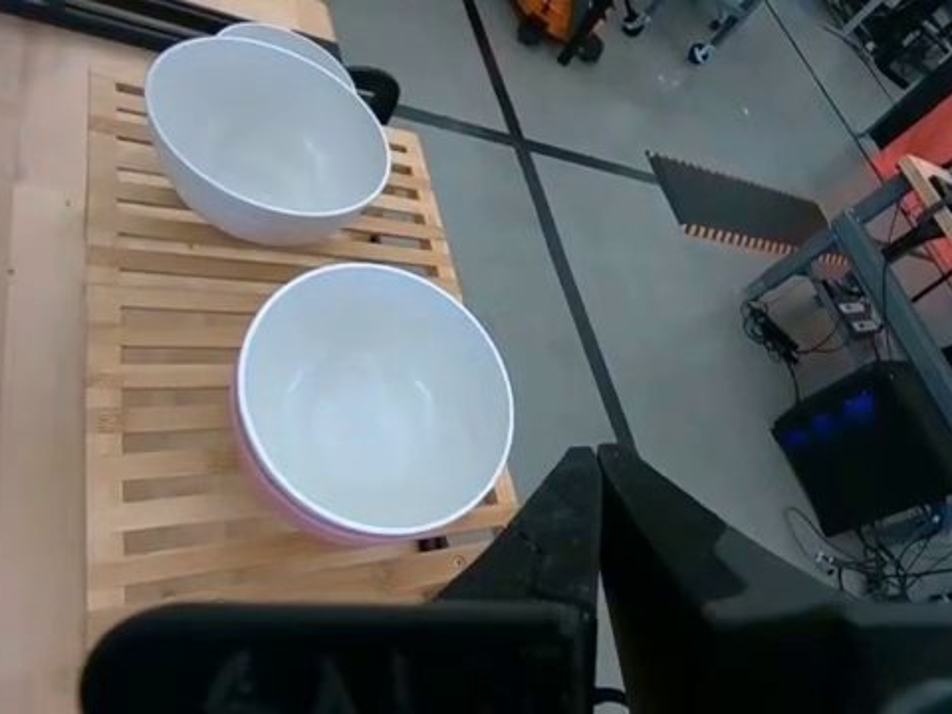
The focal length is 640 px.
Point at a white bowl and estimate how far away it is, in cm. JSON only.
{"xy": [268, 137], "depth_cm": 45.1}
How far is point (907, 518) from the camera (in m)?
2.236
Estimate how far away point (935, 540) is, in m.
2.511
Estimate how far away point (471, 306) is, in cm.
191.7
